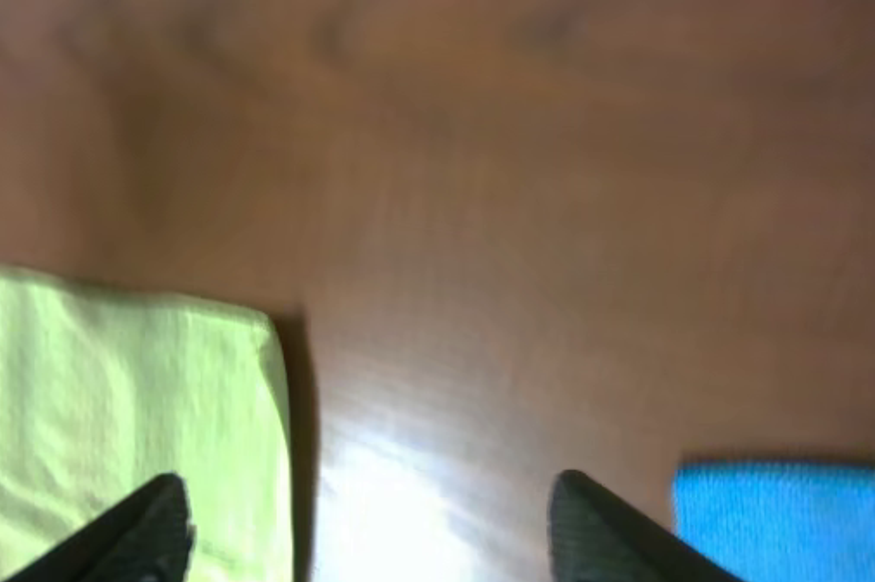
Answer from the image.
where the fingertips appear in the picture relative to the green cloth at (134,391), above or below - below
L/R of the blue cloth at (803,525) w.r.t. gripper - right
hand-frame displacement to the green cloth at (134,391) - 5.8 in to the left; 5.0 in down; 9.1 in forward
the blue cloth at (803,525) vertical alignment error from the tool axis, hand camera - 3.5 in down
